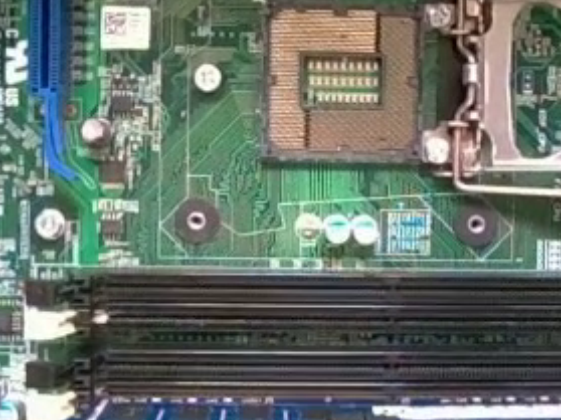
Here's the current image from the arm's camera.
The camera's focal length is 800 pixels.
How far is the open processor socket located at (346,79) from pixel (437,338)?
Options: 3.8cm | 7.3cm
7.3cm
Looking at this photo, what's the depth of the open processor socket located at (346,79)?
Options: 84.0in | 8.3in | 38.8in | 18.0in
8.3in
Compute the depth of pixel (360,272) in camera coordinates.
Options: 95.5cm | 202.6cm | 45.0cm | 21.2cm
21.2cm
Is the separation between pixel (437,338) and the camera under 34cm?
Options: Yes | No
Yes
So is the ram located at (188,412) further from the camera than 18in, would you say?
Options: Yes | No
No
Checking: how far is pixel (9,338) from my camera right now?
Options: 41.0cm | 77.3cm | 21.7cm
21.7cm
